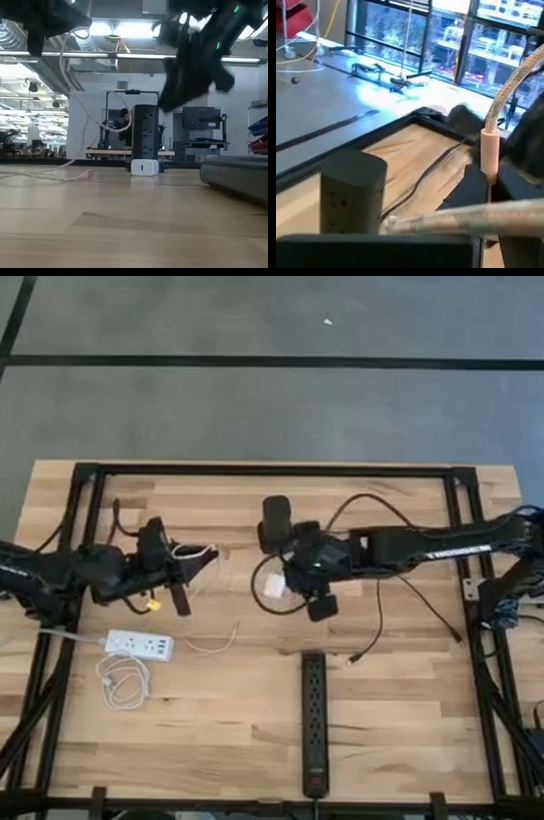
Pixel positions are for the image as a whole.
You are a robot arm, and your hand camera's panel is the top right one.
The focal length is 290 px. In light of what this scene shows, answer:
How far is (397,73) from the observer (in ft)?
12.220

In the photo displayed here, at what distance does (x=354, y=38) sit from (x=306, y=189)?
385.9 centimetres

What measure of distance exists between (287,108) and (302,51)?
149.3cm

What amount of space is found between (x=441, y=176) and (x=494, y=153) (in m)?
0.517

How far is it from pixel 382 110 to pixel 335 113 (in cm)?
45.2

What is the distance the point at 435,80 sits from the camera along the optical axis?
3.746 m

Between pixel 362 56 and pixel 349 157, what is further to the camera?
pixel 362 56

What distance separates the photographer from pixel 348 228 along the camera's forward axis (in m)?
0.318

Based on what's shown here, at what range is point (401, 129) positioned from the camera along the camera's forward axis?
2.613 ft

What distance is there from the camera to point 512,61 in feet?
10.565

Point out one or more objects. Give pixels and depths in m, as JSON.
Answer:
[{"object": "black tower", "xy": [350, 196], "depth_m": 0.300}]

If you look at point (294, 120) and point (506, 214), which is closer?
point (506, 214)

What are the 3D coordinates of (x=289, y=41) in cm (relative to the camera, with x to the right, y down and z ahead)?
(-148.3, -116.4, 392.1)

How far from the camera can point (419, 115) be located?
84.4 cm

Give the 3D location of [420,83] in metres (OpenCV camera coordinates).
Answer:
(0.147, -0.632, 3.617)

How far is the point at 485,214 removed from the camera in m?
0.065

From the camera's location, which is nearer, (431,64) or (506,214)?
(506,214)

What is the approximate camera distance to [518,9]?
302.5cm
